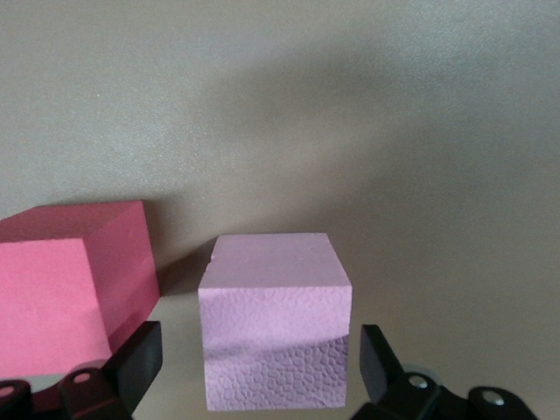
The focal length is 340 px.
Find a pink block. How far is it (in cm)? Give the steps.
Pixel: (276, 318)
Edge pixels: (200, 323), (350, 320)
Span in the image = sqrt((350 - 200)^2 + (323 - 320)^2) = 150 px
Real span ≈ 6.0 cm
Depth = focal length * real span / span in the image = 340 * 6.0 / 150 = 13.6 cm
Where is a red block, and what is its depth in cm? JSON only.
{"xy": [71, 289], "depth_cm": 13.1}
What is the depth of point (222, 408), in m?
0.146
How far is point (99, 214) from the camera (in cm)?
15.8
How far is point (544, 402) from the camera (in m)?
0.229
